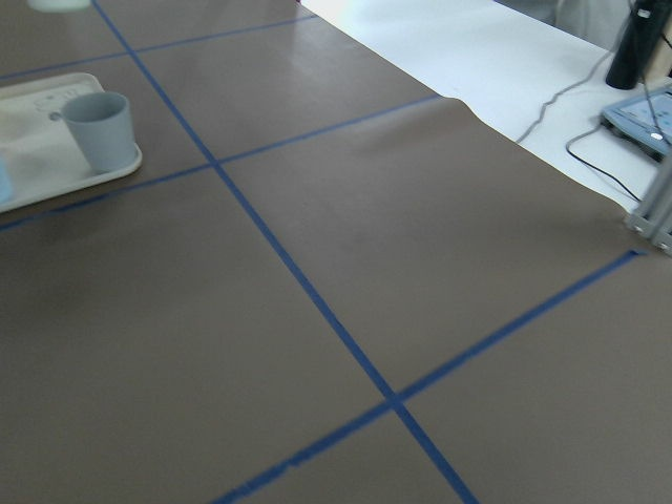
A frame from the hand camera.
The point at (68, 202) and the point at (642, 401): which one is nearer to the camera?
point at (642, 401)
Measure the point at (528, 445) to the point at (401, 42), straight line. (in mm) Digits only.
1071
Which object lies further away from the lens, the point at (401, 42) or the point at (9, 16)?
point at (401, 42)
